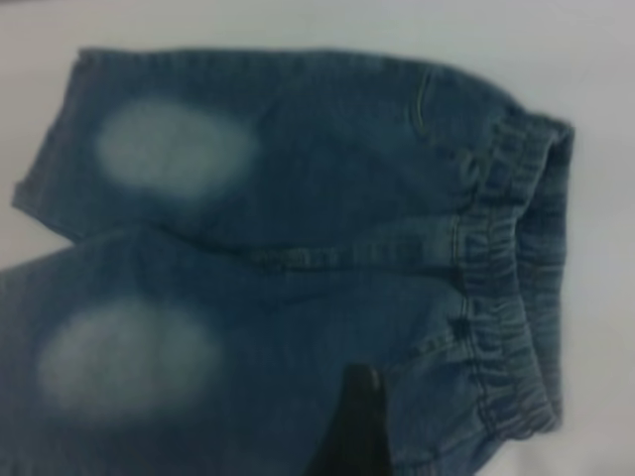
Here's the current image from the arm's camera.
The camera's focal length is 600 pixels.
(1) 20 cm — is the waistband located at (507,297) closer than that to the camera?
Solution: Nope
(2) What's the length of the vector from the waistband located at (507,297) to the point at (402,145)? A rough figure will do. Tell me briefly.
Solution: approx 16 cm
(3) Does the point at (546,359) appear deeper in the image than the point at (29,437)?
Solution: Nope
